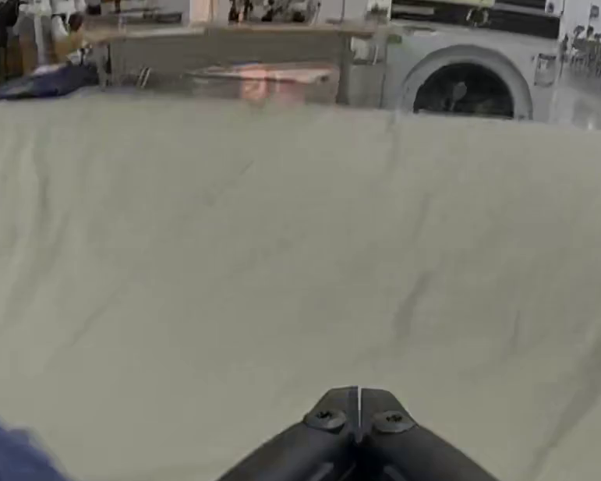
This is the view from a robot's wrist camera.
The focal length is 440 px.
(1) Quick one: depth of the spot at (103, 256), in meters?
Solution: 0.41 meters from the camera.
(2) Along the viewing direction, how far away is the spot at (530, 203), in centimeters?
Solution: Estimated at 50 centimeters.
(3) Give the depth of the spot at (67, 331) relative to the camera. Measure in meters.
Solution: 0.32 meters, roughly.
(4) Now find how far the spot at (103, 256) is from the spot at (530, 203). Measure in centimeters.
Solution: Estimated: 49 centimeters.
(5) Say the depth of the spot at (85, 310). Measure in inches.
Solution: 13 inches, roughly.
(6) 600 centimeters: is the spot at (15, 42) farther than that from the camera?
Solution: nope
